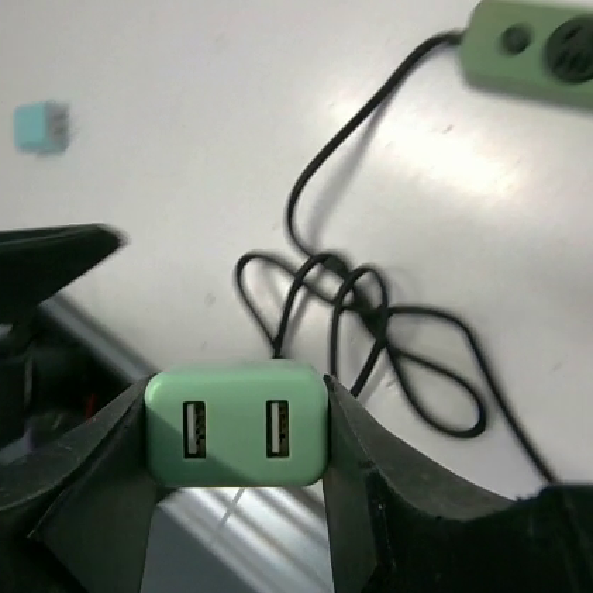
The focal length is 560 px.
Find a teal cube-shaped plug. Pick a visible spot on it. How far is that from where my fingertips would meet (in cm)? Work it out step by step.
Where the fingertips would meet: at (240, 392), depth ≈ 14.9 cm
Teal cube-shaped plug: at (226, 426), depth ≈ 11.9 cm
Ahead = object depth − fingertip depth = 11.9 − 14.9 = -3.0 cm
Right of the fingertips ≈ -0.2 cm
Down from the fingertips ≈ 0.4 cm
Distance = √(ahead² + right² + down²) = √((-3.0)² + (-0.2)² + 0.4²) = 3.0 cm
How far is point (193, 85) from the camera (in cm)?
46.5
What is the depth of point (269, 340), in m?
0.428
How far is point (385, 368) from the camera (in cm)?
40.0
